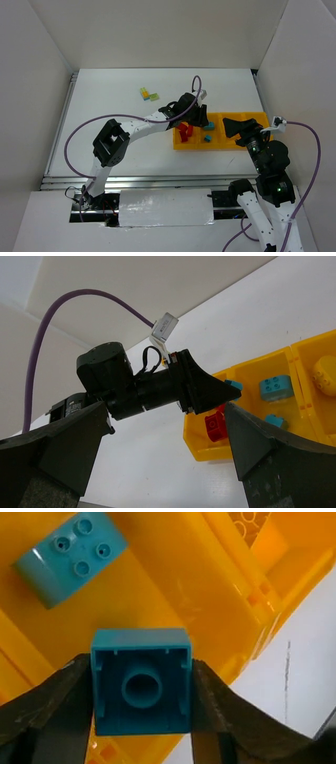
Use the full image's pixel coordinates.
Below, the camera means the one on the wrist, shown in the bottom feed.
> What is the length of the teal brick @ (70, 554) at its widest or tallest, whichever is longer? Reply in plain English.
That's around 2.2 inches.
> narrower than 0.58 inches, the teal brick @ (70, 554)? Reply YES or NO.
NO
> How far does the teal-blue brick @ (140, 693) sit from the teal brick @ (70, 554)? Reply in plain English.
About 4.2 inches.
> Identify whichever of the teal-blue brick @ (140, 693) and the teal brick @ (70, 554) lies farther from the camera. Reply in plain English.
I'd go with the teal brick.
